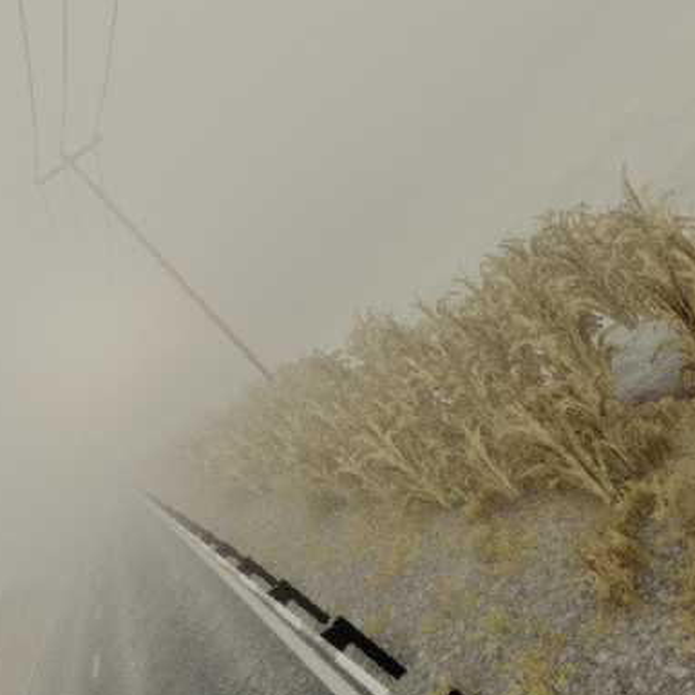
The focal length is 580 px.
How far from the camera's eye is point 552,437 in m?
5.11

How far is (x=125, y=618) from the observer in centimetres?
1560

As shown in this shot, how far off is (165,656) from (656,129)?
16368 mm

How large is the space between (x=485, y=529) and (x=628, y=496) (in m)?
1.89

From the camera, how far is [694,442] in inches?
201

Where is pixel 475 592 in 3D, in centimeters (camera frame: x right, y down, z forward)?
(131, 253, 568)

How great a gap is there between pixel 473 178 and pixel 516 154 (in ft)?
23.9

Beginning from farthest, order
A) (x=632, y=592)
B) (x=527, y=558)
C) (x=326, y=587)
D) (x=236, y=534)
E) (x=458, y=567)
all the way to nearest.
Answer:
1. (x=236, y=534)
2. (x=326, y=587)
3. (x=458, y=567)
4. (x=527, y=558)
5. (x=632, y=592)

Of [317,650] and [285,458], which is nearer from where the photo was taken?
[317,650]

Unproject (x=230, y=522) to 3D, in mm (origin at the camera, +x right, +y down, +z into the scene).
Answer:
(-3203, 4871, 15650)

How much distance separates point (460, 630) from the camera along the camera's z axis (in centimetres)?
540

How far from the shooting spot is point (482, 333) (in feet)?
27.9

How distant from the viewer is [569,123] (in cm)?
2690

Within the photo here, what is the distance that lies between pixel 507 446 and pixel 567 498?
106cm

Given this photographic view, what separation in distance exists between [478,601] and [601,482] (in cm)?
170

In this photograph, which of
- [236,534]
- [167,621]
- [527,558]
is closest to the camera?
[527,558]

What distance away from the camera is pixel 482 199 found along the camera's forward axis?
29.8 m

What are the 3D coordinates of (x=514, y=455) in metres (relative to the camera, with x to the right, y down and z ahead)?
(1.97, 1.29, 6.65)

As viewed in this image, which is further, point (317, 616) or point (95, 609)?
point (95, 609)

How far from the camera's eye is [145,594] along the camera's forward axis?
16025 millimetres

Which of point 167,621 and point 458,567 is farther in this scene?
point 167,621
